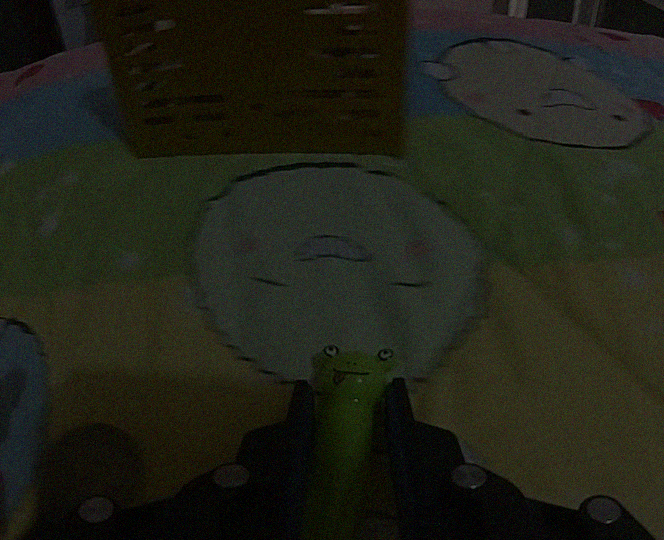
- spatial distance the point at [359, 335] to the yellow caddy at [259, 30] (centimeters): 13.8
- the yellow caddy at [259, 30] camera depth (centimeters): 17.7
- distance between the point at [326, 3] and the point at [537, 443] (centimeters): 18.3
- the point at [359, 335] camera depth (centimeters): 14.7
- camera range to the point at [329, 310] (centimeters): 15.4
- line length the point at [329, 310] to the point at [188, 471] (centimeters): 7.2
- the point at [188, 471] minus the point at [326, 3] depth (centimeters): -4.8
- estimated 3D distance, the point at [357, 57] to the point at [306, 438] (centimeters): 15.9
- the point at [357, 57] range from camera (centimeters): 18.4
